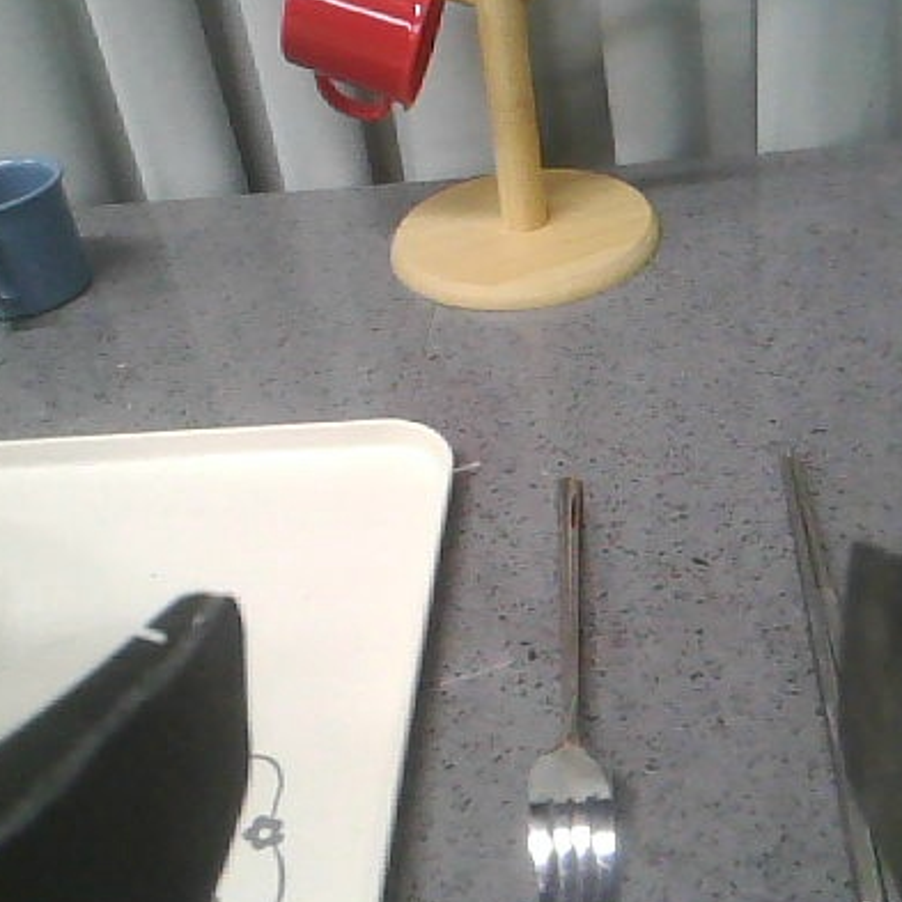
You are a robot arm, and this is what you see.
### Is the target, the tray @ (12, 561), left or right of where the fingers are?
left

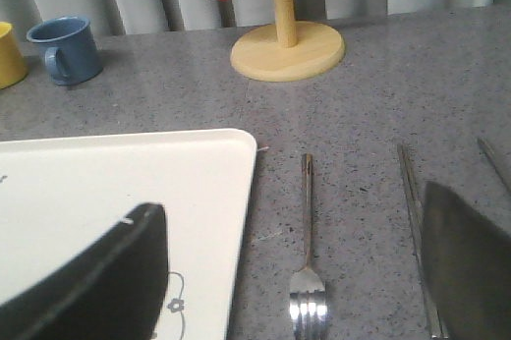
### Is the target, the tray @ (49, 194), left or right of where the fingers are?
left

